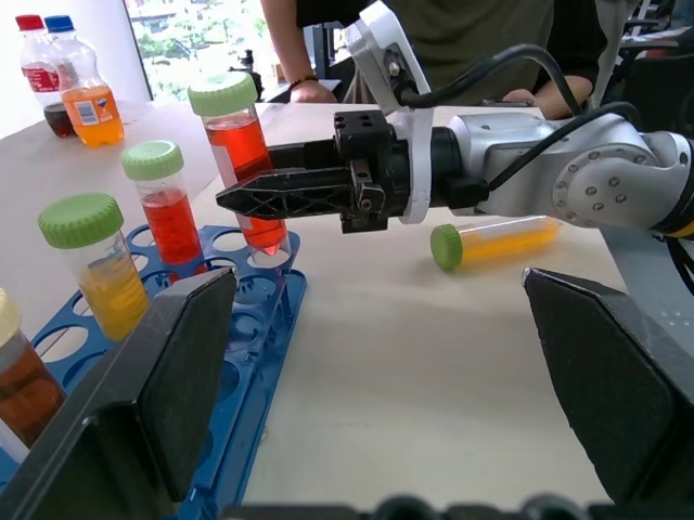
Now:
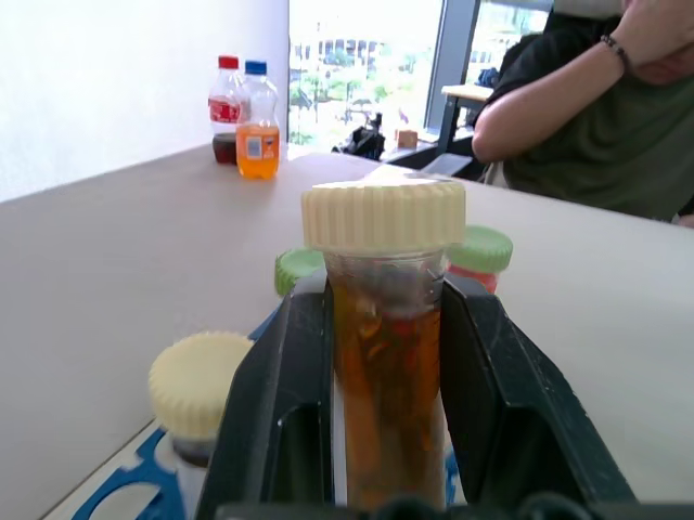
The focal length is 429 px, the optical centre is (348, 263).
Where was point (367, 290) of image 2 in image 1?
moved
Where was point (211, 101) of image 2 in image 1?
[26, 70]
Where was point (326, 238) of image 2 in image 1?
moved
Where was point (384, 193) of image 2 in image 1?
moved
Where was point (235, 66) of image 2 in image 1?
[40, 26]
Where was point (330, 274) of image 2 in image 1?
moved
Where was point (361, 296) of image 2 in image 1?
moved
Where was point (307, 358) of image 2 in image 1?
on the gripper
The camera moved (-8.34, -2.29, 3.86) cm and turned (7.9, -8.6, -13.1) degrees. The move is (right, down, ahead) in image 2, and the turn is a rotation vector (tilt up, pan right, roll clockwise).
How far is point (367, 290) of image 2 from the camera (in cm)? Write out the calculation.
Same point in image 1: it moved, so can't triangulate
Depth ≈ 7.9 cm
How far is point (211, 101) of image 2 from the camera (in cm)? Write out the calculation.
Same point in image 1: (26, 70)
Lens distortion: too large to triangulate
Depth ≈ 61.2 cm
